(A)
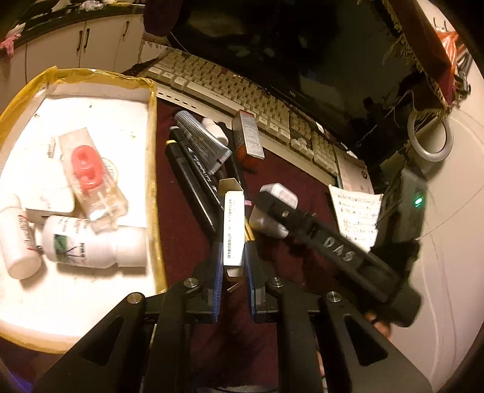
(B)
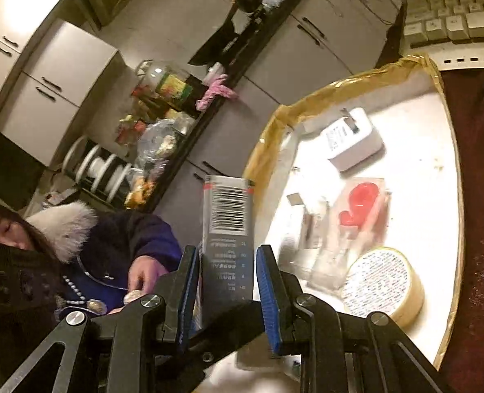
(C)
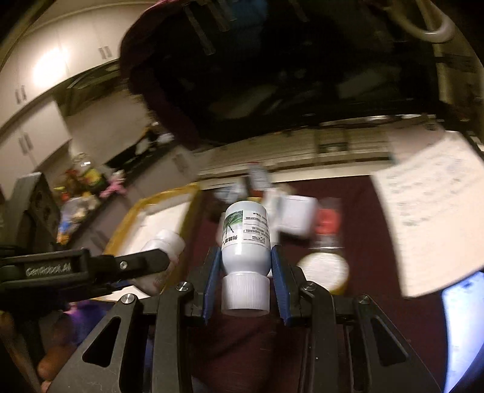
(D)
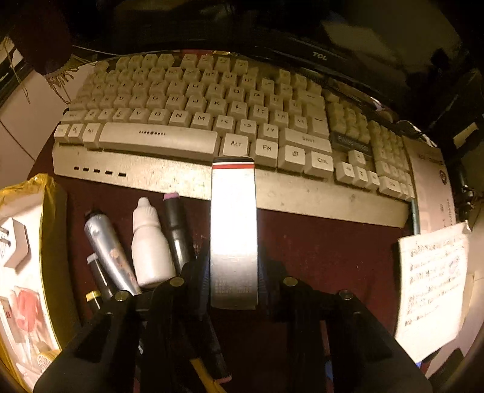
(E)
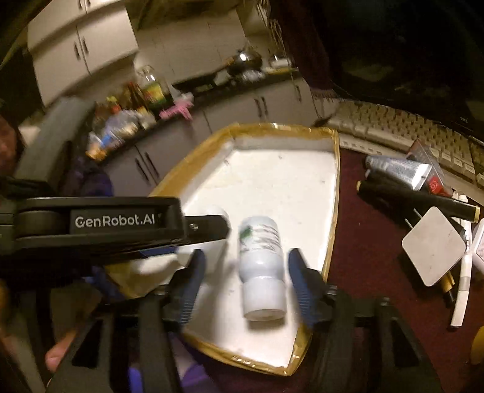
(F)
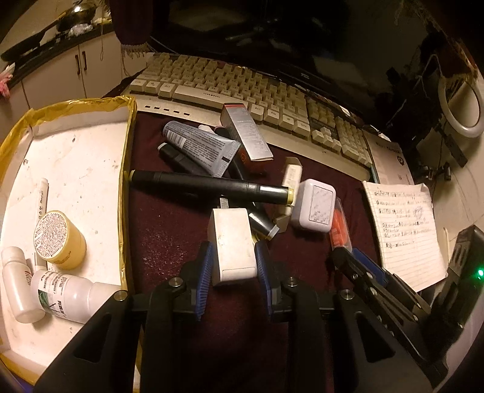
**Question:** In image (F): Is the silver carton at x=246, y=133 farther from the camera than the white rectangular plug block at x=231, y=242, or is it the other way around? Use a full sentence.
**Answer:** Between the silver carton at x=246, y=133 and the white rectangular plug block at x=231, y=242, the more distant from the lens is the silver carton.

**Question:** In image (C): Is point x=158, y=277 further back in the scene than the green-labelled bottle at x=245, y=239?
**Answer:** yep

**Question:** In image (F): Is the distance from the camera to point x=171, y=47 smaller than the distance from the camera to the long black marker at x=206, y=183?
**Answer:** nope

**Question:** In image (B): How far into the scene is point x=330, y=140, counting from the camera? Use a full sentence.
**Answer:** Relative to the camera, point x=330, y=140 sits at a depth of 8.0 inches.

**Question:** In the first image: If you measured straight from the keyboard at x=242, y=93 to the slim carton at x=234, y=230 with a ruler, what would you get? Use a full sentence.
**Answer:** The vector from the keyboard at x=242, y=93 to the slim carton at x=234, y=230 has a length of 11.2 inches.

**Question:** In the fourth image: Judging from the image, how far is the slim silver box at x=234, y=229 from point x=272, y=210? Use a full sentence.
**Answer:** Between the slim silver box at x=234, y=229 and point x=272, y=210, the distance is 2.1 inches.

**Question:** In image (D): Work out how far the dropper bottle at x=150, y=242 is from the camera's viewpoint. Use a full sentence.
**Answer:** The distance from the camera to the dropper bottle at x=150, y=242 is 4.1 inches.

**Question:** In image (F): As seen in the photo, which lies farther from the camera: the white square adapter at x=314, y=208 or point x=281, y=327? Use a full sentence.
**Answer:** Looking at the white square adapter at x=314, y=208 and point x=281, y=327, the one further back is the white square adapter at x=314, y=208.

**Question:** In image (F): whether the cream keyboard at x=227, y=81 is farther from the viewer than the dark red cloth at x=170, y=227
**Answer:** yep

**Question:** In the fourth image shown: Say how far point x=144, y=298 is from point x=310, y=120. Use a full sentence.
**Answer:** Point x=310, y=120 lies at a distance from point x=144, y=298 of about 7.3 inches.

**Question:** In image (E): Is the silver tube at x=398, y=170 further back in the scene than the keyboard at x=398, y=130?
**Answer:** nope

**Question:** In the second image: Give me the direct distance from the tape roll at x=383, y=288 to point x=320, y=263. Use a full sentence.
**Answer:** As the crow flies, the tape roll at x=383, y=288 to point x=320, y=263 is 1.9 inches.

